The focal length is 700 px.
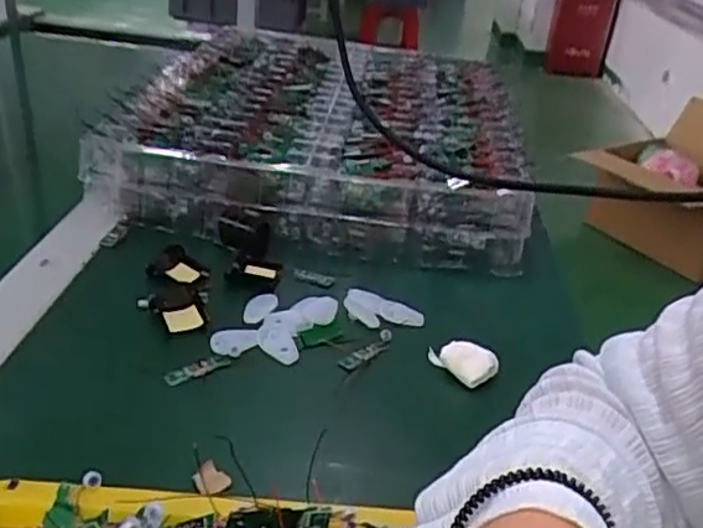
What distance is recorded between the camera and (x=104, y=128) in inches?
24.47

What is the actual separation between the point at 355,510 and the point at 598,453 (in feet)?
0.388

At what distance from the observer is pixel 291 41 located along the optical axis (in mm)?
1083

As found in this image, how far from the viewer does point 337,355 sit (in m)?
0.495

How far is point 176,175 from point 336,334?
214mm

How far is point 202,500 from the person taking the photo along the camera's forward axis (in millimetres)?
338

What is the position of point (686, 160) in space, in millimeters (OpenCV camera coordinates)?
(1121, -346, 2343)

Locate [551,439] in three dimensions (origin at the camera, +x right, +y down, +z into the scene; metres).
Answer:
(0.079, 0.069, 0.275)

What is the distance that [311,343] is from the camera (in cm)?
50.5

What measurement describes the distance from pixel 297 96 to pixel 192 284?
15.13 inches

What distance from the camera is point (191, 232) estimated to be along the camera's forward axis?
25.36 inches

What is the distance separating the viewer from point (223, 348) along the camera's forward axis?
48.3 cm

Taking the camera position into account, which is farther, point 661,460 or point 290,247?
point 290,247

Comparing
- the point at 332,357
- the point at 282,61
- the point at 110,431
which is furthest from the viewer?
the point at 282,61

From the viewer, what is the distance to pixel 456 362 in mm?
477

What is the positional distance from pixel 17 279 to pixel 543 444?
16.74 inches

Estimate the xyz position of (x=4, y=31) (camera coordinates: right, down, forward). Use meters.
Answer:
(-0.595, -0.398, 1.199)

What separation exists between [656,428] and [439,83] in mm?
708

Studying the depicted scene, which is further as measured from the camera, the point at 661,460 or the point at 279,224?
the point at 279,224

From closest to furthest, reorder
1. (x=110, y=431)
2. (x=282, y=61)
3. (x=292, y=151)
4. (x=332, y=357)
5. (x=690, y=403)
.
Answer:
(x=690, y=403), (x=110, y=431), (x=332, y=357), (x=292, y=151), (x=282, y=61)

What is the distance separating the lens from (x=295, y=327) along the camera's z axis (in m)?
0.511

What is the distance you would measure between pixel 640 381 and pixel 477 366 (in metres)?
0.167
